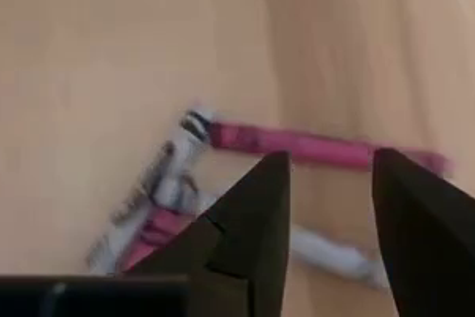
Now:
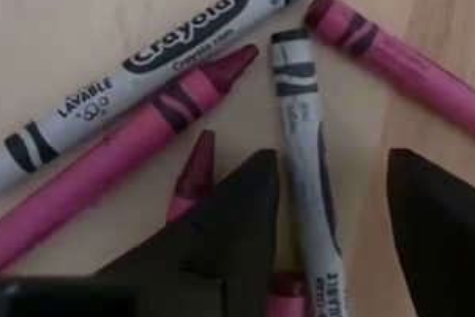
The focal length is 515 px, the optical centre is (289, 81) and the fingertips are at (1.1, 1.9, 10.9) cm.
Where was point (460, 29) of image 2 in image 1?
[318, 110]
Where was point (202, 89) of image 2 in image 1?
[166, 216]
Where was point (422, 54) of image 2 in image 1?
[295, 131]
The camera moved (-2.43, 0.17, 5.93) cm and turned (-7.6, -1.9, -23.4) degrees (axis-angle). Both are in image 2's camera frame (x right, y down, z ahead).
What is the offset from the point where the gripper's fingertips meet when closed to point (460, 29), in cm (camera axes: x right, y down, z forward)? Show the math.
In image 1: (318, 110)
Lens distortion: small
With the camera's turn undone = (318, 110) rotated by (7.6, 1.9, 23.4) degrees = (335, 56)
Disparity in x = 335 - 460 = -125 px
Pixels from centre = 335 - 289 = 46 px
Depth = (focal length * move right - pixels from centre * move ahead) / disparity = (515 * (-2.43) - 46 * 5.93) / (-125) = (-1251.45 - 272.78) / (-125) = -1524.23 / (-125) = 12.2 cm
Right of the camera = (x - centre x) * depth / focal length = (460 - 289) * 12.2 / 515 = 4.1 cm
Down from the camera = (y - centre y) * depth / focal length = (29 - 81) * 12.2 / 515 = -1.2 cm
Offset = (right, down, depth) - fingertips = (4.1, -1.2, 12.2) - (1.1, 1.9, 10.9) = (3.0, -3.1, 1.3) cm
Between the fingers? no
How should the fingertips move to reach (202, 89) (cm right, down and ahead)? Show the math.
In image 1: (166, 216)
Lens distortion: small
With the camera's turn undone = (166, 216) rotated by (7.6, 1.9, 23.4) degrees = (157, 92)
Disparity in x = 157 - 202 = -45 px
Pixels from centre = 157 - 289 = -132 px
Depth = (focal length * move right - pixels from centre * move ahead) / disparity = (515 * (-2.43) - (-132) * 5.93) / (-45) = (-1251.45 - (-782.76)) / (-45) = -468.69 / (-45) = 10.4 cm
Right of the camera = (x - centre x) * depth / focal length = (202 - 289) * 10.4 / 515 = -1.8 cm
Down from the camera = (y - centre y) * depth / focal length = (89 - 81) * 10.4 / 515 = 0.2 cm
Offset = (right, down, depth) - fingertips = (-1.8, 0.2, 10.4) - (1.1, 1.9, 10.9) = (-2.9, -1.7, -0.5) cm
Between the fingers? maybe
